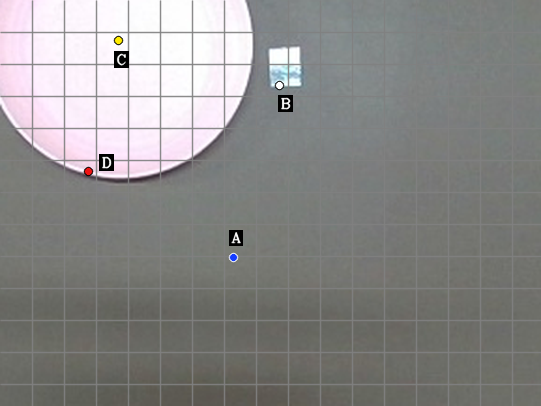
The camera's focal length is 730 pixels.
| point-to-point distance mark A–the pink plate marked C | 7.5 inches. |
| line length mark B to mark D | 6.3 inches. |
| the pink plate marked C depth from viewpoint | 21.6 inches. |
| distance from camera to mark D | 21.1 inches. |
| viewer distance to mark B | 22.3 inches. |
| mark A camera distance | 22.5 inches. |
